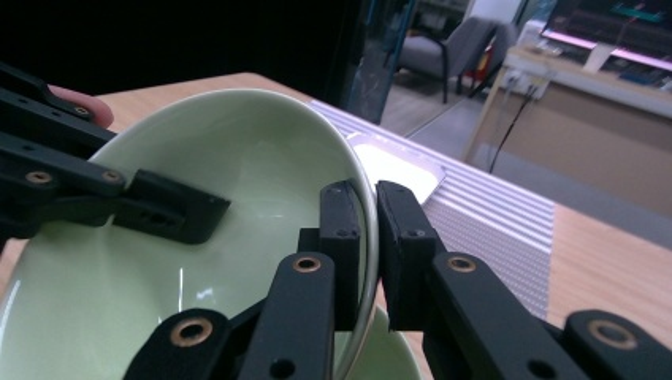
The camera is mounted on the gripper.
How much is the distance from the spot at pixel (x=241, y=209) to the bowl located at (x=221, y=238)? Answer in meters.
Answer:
Estimated: 0.015 m.
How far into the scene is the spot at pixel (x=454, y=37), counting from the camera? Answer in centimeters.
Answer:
322.4 cm, roughly.
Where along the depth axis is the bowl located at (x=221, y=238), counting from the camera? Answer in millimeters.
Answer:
Roughly 147 mm from the viewpoint.
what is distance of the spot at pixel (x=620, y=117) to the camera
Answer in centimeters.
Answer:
About 132.5 cm from the camera.
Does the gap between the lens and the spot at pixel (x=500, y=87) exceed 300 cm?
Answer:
No
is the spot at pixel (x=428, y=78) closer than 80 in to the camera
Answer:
No
